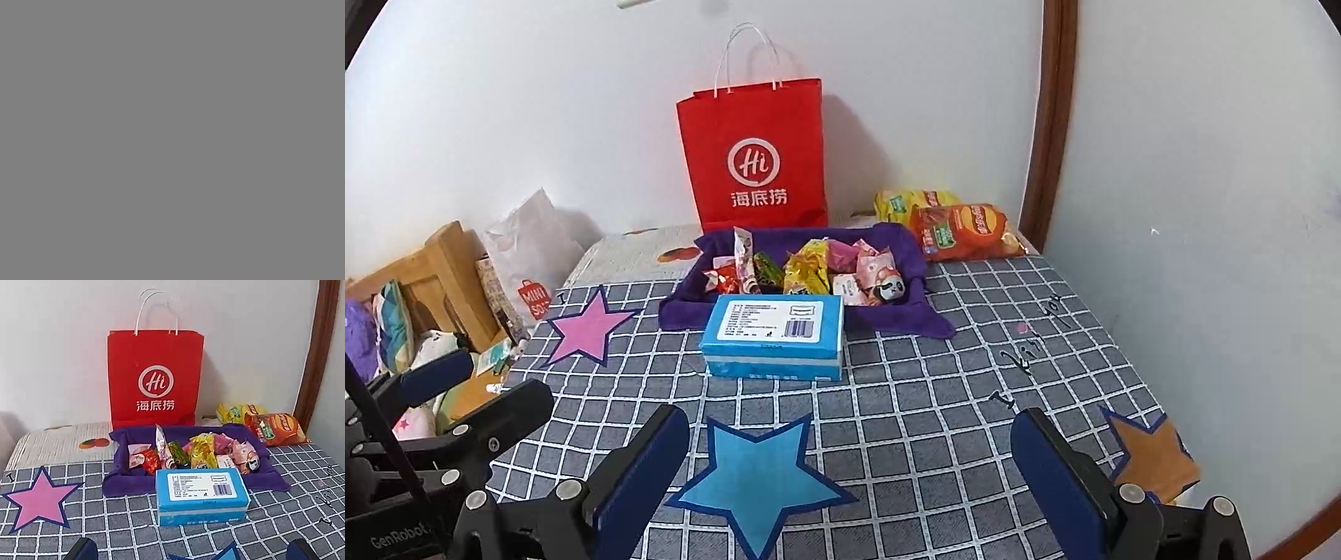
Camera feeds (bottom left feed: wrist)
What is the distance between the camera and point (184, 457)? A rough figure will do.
52 centimeters
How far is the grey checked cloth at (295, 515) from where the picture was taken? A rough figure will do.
41 centimeters
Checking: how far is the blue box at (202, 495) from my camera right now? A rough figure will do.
38 centimeters
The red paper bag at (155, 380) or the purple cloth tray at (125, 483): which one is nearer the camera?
the purple cloth tray
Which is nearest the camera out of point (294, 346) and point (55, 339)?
point (55, 339)
